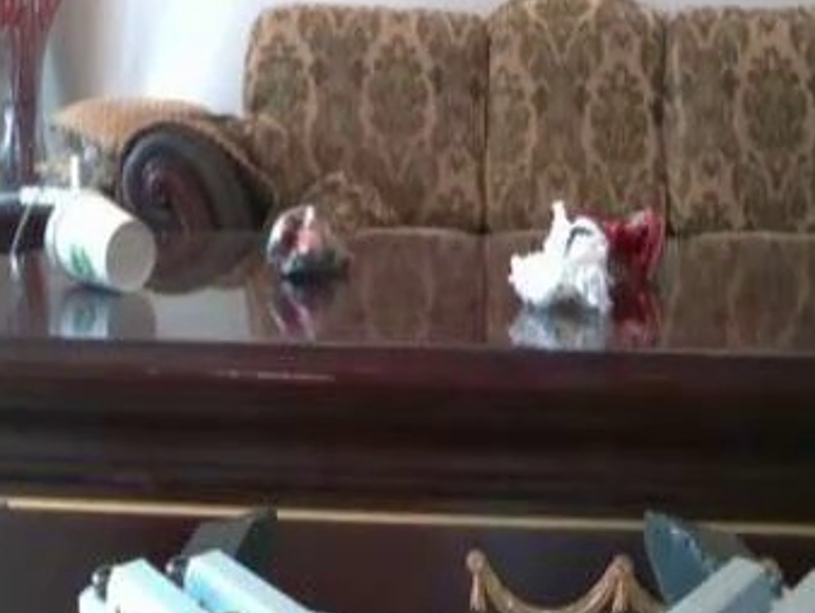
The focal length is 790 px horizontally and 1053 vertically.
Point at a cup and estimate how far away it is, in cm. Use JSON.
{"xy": [100, 244], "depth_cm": 74.8}
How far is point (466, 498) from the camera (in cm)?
60.6
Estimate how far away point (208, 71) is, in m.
2.713
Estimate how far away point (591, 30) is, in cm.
234.7
